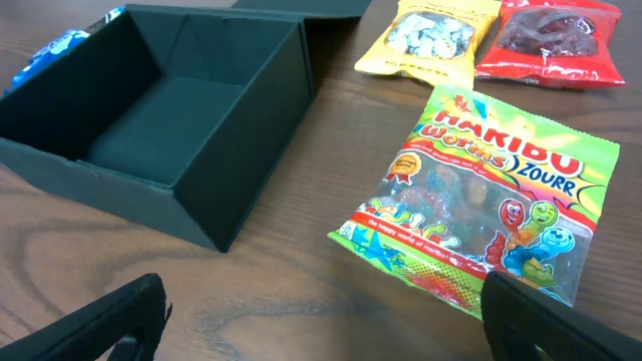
- Which half, bottom or top, does the red snack packet located at 549,50 occupy after the frame is given a three-quarter turn anticlockwise?
Options: bottom | top
- bottom
- To slide the red snack packet located at 549,50 away from the centre of the photo, which side of it should I push, right or left?
Options: left | right
- left
- After a vertical flip (top swapped with bottom), which half of the image would the part of the yellow snack bag located at 424,48 be in, right or left?
Options: left | right
- right
